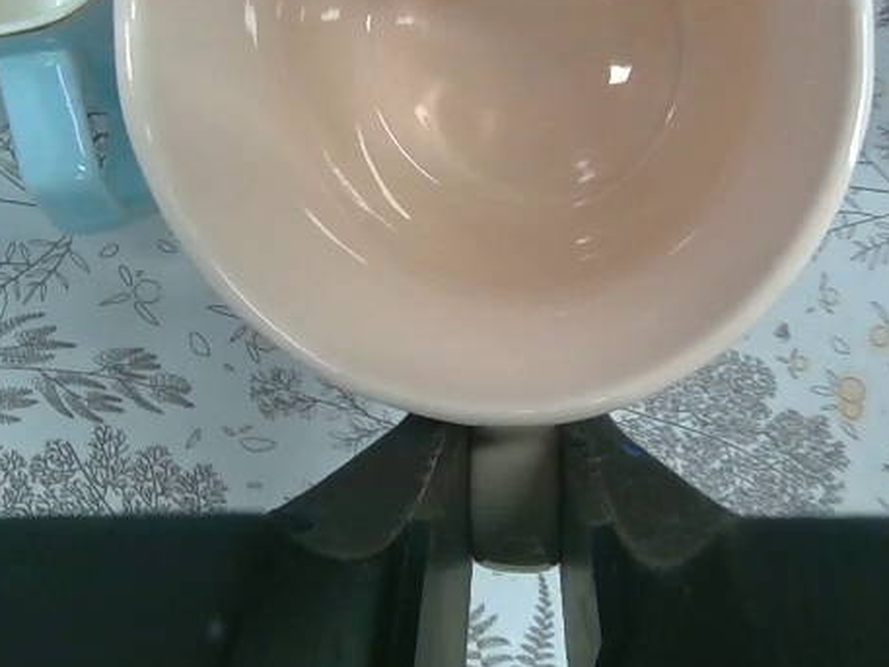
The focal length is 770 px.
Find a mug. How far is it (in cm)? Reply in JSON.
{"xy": [497, 100], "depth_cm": 13.1}
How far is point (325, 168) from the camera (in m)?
0.12
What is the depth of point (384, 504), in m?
0.08
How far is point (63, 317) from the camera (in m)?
0.25
